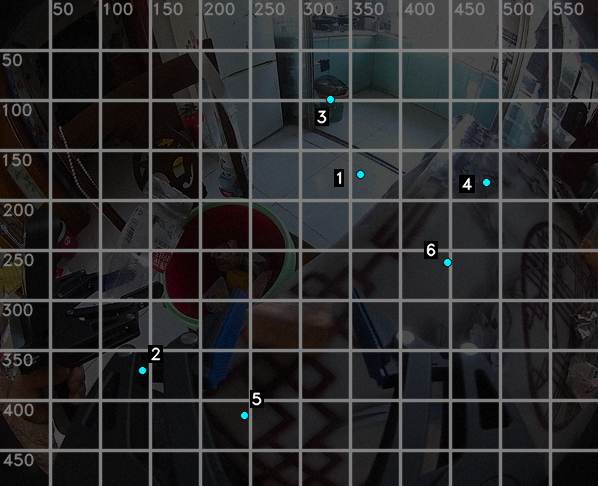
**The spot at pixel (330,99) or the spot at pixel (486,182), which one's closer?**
The spot at pixel (486,182).

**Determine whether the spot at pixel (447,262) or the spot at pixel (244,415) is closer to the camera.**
The spot at pixel (244,415).

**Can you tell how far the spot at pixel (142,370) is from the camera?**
5.8 cm.

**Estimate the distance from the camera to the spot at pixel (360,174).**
141.2 cm.

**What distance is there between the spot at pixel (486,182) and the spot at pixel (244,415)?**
51.6 cm.

